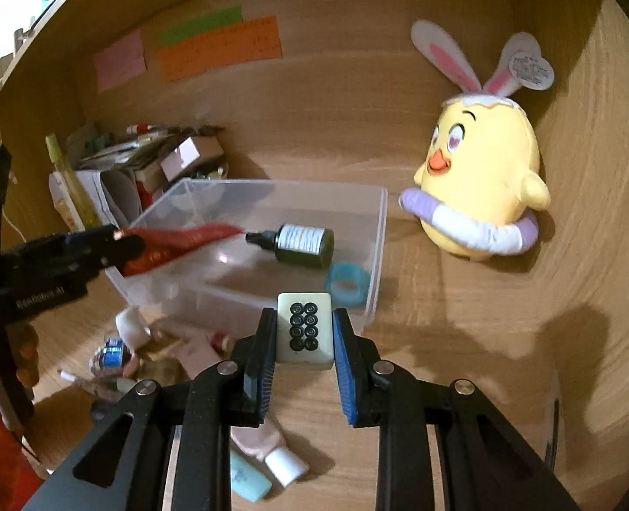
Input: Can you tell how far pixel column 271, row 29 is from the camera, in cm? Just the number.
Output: 25.7
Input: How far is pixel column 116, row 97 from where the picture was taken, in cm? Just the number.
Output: 33.6
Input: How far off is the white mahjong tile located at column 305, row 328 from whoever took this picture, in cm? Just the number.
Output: 11.5
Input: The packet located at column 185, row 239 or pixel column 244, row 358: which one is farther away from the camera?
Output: packet located at column 185, row 239
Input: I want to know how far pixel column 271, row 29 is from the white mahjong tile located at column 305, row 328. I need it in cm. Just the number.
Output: 36.1
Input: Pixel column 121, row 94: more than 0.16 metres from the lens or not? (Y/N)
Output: Y
